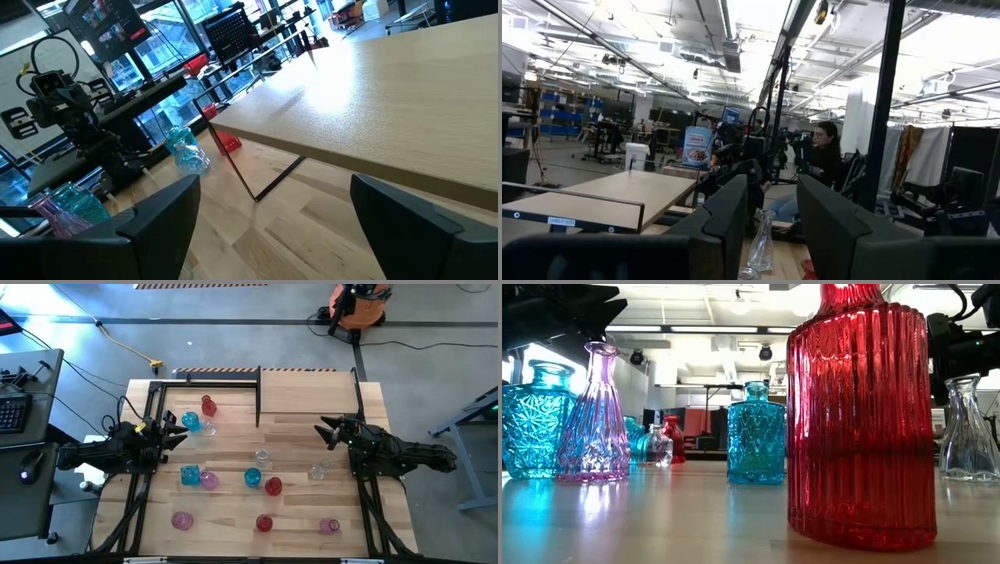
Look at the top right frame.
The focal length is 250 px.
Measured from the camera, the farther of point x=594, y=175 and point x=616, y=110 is point x=616, y=110.
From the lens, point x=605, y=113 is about 5.15 meters away.
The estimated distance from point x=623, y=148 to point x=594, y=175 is 1.04 meters.
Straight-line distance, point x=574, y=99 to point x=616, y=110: 0.87 meters.
